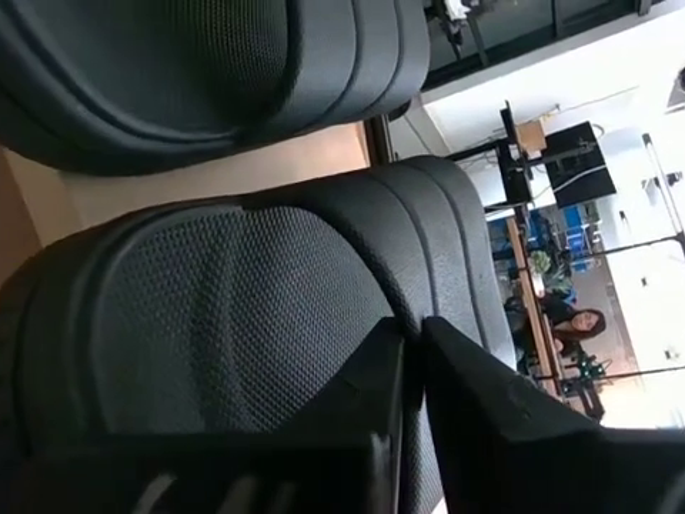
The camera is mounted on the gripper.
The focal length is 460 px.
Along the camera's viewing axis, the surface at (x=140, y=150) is 8.2 centimetres out.
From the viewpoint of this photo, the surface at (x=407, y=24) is 13.2 centimetres away.
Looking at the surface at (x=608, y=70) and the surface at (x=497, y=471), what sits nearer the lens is the surface at (x=497, y=471).
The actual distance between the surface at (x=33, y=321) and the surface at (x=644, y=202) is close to 550.9 centimetres.
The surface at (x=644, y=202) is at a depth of 454.4 centimetres.
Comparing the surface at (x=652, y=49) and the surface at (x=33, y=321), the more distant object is the surface at (x=652, y=49).
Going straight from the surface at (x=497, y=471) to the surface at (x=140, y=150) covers 7.5 centimetres.
